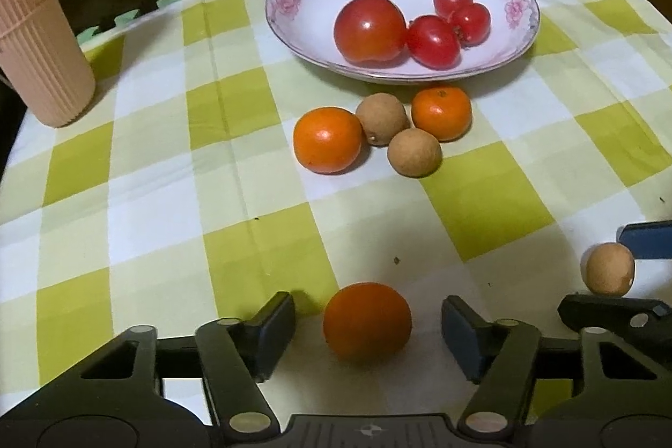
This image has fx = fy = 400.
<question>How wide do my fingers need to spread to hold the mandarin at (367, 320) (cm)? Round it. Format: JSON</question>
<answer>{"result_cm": 3}</answer>
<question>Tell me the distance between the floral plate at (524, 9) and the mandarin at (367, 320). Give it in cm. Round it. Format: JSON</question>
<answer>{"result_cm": 22}</answer>
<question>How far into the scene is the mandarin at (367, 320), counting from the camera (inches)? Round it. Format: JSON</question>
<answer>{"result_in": 5}</answer>
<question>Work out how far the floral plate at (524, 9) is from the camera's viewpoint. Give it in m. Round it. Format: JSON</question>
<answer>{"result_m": 0.23}</answer>
